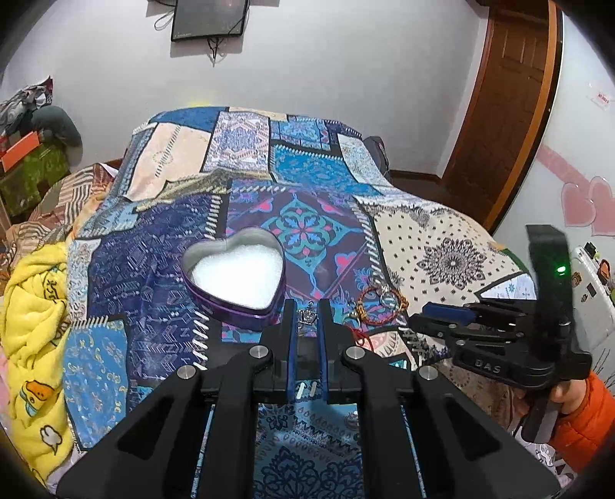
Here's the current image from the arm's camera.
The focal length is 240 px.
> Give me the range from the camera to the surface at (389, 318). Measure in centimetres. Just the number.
23.3
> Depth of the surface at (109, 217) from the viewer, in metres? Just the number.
0.281
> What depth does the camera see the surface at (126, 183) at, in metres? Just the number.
0.389
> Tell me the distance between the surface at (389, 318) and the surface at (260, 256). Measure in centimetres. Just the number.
14.9
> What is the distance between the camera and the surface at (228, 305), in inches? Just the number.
6.9
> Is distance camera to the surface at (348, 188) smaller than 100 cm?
Yes
